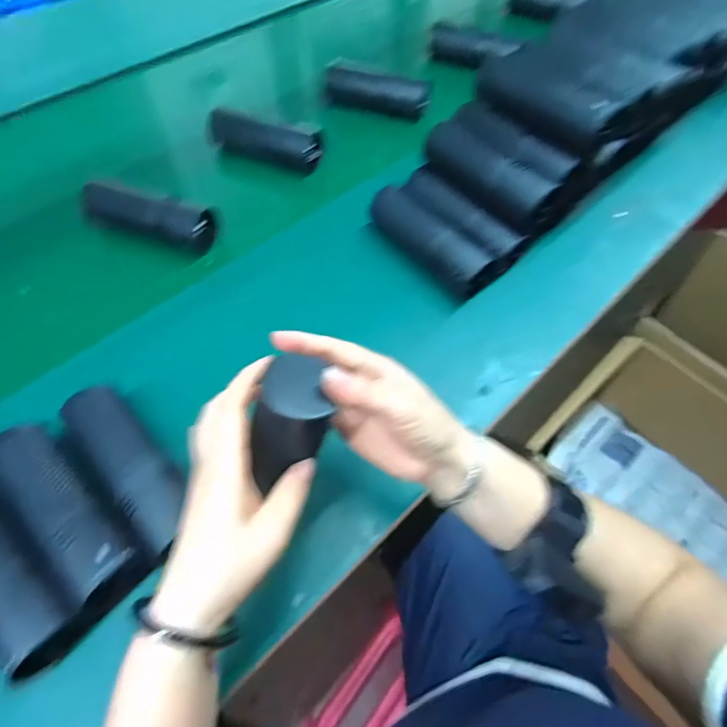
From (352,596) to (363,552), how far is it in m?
0.61

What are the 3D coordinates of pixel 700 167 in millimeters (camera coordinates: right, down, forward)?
(482, -283, 643)

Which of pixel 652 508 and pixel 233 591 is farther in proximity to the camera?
pixel 652 508

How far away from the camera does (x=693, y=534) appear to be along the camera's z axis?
1.00 metres

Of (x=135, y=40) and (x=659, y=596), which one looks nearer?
(x=659, y=596)

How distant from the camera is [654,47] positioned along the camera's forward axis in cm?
52.5

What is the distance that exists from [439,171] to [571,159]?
0.471ft

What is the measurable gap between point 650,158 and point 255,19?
3.310 ft

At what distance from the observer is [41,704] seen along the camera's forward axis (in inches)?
19.36

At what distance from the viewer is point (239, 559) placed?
0.821ft

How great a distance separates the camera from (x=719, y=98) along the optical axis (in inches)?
26.31

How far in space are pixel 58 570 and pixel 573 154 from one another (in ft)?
1.99

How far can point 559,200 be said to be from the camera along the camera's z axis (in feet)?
1.69

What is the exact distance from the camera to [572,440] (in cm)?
104.7

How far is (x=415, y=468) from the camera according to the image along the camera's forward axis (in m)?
0.32

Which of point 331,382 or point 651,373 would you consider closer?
point 331,382

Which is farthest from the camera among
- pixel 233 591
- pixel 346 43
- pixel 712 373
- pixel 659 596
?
pixel 346 43

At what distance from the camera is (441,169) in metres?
0.53

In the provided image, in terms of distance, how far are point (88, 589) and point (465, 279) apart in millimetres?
426

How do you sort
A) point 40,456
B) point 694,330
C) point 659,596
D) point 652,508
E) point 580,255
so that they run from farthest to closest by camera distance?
point 694,330 > point 652,508 > point 580,255 > point 40,456 > point 659,596

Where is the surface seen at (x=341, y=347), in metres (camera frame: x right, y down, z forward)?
(-0.016, -0.012, 0.315)

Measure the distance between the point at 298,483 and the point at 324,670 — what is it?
787 mm

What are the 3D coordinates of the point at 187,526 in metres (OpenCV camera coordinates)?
(-0.101, 0.093, 0.256)
